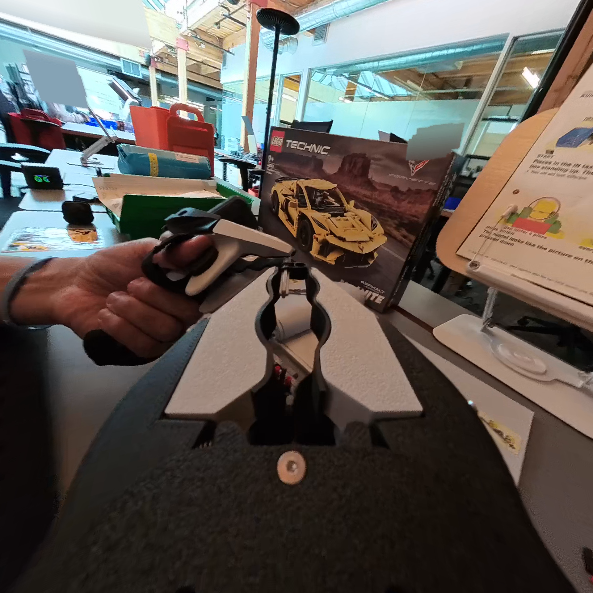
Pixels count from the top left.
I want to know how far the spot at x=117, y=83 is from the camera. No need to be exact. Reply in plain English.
Its depth is about 2.87 metres.

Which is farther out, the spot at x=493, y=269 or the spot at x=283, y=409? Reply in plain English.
The more distant is the spot at x=493, y=269.

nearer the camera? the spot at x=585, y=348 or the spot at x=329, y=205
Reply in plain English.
Should be the spot at x=329, y=205.

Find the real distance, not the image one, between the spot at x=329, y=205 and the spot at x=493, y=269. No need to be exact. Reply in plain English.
Best guess: 0.28 metres.

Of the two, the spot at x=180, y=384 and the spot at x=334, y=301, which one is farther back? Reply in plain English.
The spot at x=334, y=301, by depth.

